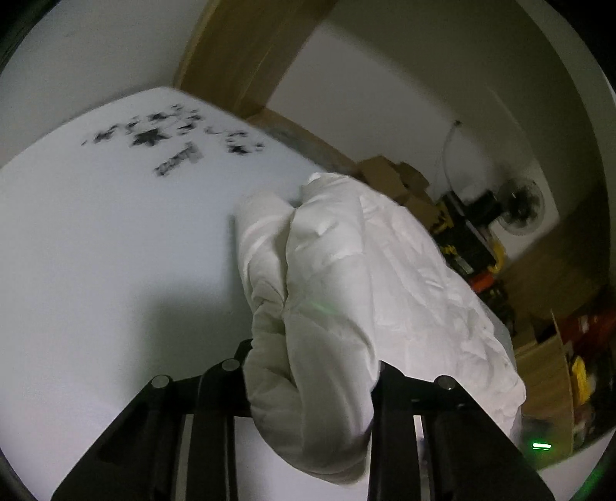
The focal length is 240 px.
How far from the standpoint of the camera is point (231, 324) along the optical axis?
0.196 metres

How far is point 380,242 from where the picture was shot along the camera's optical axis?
0.843 feet

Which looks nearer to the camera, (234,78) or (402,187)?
(234,78)

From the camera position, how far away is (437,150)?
1437 mm

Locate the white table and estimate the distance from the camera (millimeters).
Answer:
[114,250], 166 millimeters

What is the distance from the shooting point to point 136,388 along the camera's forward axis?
120 mm

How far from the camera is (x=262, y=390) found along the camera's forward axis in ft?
0.247

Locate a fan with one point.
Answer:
(519, 208)

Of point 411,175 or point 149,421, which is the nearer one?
point 149,421

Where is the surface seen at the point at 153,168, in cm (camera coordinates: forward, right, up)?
(23.9, -19.6, 11.1)

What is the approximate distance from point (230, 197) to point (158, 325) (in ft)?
0.604

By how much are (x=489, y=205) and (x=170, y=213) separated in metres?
1.783

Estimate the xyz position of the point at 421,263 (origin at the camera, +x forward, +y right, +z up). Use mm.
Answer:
(304, 162, -11)

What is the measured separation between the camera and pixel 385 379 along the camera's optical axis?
74mm

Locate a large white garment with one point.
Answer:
(347, 277)

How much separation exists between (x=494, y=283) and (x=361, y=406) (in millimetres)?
2243

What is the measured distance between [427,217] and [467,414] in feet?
4.911

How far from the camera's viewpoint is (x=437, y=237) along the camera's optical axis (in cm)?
146.8

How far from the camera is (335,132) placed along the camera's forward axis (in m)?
1.554

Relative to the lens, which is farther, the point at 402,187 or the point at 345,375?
the point at 402,187
